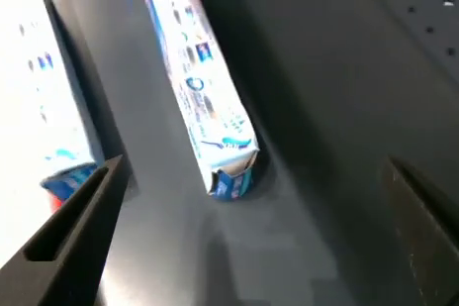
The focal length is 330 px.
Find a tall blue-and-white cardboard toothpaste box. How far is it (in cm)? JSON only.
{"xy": [222, 134], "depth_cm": 18.8}
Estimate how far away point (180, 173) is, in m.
0.224
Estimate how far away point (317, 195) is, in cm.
21.3
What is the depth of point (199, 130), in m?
0.191
